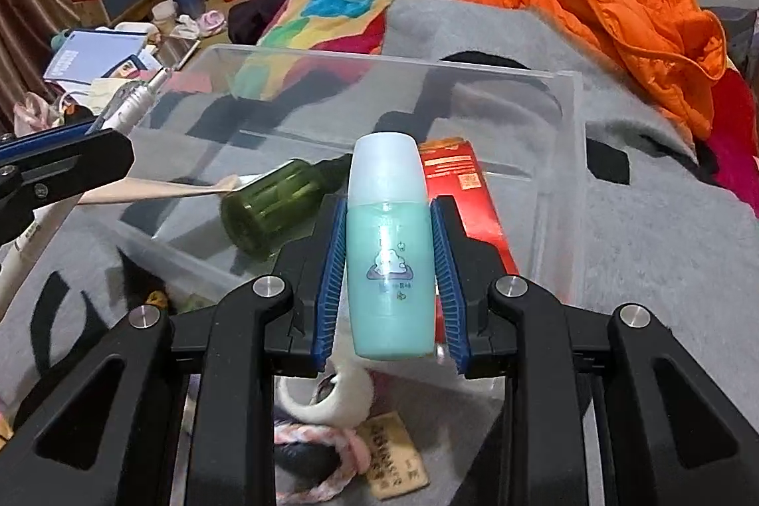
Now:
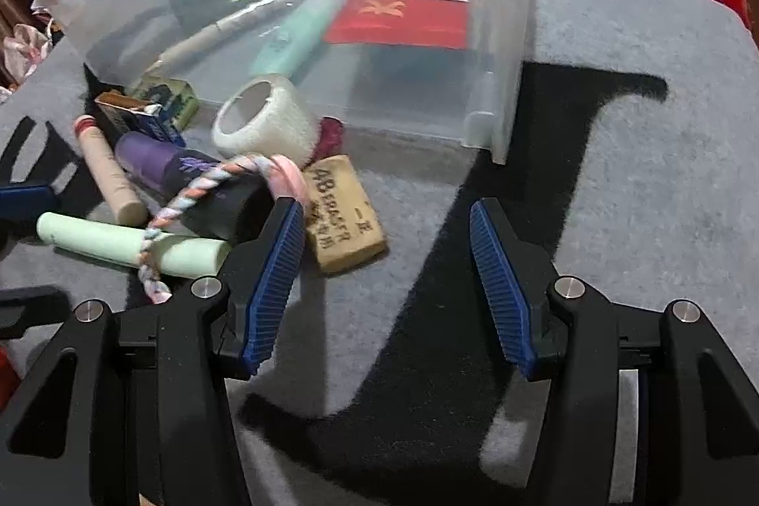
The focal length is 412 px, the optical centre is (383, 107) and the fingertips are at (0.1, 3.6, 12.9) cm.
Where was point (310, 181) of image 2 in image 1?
[368, 438]
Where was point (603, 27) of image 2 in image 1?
[627, 272]
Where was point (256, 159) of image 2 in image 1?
[330, 437]
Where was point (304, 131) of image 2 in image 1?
[362, 402]
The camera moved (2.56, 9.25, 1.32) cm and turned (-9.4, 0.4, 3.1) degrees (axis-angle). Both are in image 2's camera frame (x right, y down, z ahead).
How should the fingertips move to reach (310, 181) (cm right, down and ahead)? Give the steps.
Match in image 1: (368, 438)
Lens distortion: too large to triangulate
Depth ≈ 14.6 cm
Right of the camera = (x - centre x) * depth / focal length = (310 - 383) * 14.6 / 412 = -2.6 cm
Down from the camera = (y - centre y) * depth / focal length = (181 - 107) * 14.6 / 412 = 2.6 cm
From the fingertips = (right, down, depth) - fingertips = (-2.6, 2.6, 14.6) - (0.1, 3.6, 12.9) = (-2.7, -1.0, 1.7) cm
If I closed now, would that point be between the fingertips? no
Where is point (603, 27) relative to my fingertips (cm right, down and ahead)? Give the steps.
Match in image 1: (627, 272)
Lens distortion: too large to triangulate
Depth ≈ 18.4 cm
Right of the camera ≈ 11.2 cm
Down from the camera ≈ -4.0 cm
From the fingertips = (right, down, depth) - fingertips = (11.2, -4.0, 18.4) - (0.1, 3.6, 12.9) = (11.1, -7.6, 5.5) cm
If I closed now, would that point be between the fingertips? no
